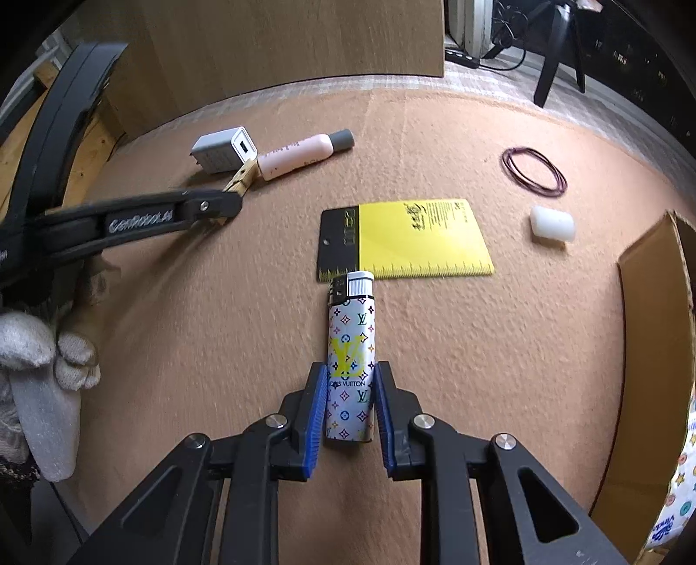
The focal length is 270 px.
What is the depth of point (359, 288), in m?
0.131
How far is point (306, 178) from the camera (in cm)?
17.8
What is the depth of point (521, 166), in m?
0.153
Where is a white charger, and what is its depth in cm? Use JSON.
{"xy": [221, 151], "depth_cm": 17.3}
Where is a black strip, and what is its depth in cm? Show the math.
Pixel: (339, 230)
Edges: (318, 244), (357, 244)
Size in the image = 357 − 318 = 39 px
Physical size ≈ 2.3 cm
Depth = focal length × physical size ÷ size in the image = 270 × 2.3 ÷ 39 = 15.9 cm
